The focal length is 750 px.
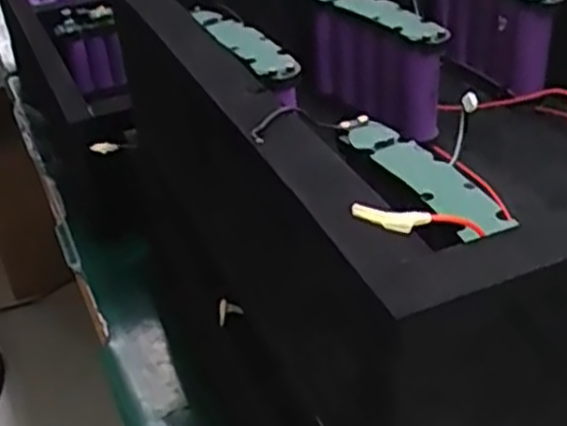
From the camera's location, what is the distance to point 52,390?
140.0 cm

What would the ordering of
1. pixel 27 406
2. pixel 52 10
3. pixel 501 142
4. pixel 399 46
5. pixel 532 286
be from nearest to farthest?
pixel 532 286, pixel 399 46, pixel 501 142, pixel 52 10, pixel 27 406

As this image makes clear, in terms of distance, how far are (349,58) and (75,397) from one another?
44.13 inches

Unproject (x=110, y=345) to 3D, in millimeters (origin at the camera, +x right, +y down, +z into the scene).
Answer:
(-119, 92, 514)

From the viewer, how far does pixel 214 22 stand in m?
0.45

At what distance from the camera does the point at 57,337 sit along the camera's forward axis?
55.27 inches

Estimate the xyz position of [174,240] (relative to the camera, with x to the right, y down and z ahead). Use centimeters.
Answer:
(-8.5, 2.1, 58.5)

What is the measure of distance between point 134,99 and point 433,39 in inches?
8.74

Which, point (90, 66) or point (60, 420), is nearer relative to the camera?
point (90, 66)

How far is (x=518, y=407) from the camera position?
252 mm

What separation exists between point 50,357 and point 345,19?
110.4 centimetres

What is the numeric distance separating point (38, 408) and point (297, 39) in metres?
1.11

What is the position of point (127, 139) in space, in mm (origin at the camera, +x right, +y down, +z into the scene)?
(-109, -52, 524)

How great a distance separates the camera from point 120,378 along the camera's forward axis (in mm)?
489

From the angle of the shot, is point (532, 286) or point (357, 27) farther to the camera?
point (357, 27)

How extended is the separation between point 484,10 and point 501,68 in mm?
41

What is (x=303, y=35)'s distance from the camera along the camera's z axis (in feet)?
1.68

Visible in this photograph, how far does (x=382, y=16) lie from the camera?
0.45 metres

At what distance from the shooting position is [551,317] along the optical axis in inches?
9.20

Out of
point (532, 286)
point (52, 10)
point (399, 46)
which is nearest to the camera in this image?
point (532, 286)

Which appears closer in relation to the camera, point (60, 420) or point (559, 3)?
point (559, 3)

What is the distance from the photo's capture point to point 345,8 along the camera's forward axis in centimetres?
45.9
